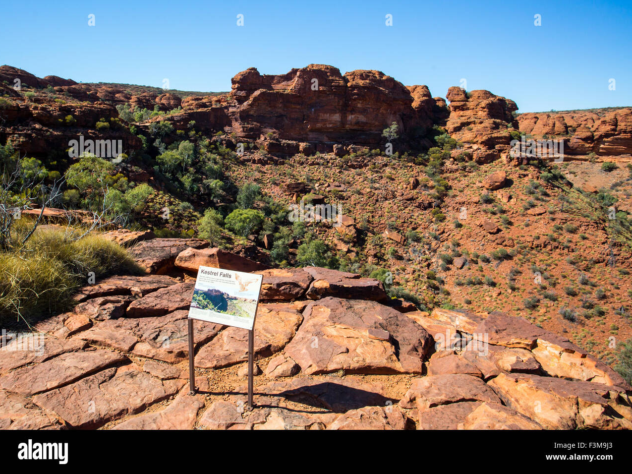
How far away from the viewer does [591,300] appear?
19553 millimetres

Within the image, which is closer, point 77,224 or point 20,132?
point 77,224

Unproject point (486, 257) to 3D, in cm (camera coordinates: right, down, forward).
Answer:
(1213, 143, 2378)

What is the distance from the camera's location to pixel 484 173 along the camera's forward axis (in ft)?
104

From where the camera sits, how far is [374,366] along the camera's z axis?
204 inches

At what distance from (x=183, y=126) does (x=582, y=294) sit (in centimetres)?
3933

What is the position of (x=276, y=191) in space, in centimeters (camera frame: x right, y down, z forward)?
(-403, -466, 3380)

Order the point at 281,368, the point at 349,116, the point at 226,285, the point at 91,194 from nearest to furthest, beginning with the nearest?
the point at 226,285
the point at 281,368
the point at 91,194
the point at 349,116

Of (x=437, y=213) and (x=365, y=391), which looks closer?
(x=365, y=391)

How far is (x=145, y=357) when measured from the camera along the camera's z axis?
4866 millimetres

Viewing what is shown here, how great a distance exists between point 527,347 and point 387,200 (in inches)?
1042

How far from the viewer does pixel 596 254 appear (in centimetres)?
2173

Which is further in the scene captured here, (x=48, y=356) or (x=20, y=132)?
(x=20, y=132)

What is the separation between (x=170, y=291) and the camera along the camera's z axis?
268 inches

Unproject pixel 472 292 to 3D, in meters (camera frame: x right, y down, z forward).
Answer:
(10.40, 3.70, 22.13)

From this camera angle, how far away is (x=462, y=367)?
206 inches

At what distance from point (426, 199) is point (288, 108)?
22.2 meters

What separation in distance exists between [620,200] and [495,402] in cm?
4320

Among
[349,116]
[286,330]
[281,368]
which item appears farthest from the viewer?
[349,116]

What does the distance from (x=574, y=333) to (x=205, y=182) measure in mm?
29746

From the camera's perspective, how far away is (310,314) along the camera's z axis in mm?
6777

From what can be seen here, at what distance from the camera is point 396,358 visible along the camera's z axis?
5.50 metres

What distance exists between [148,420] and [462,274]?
23.5m
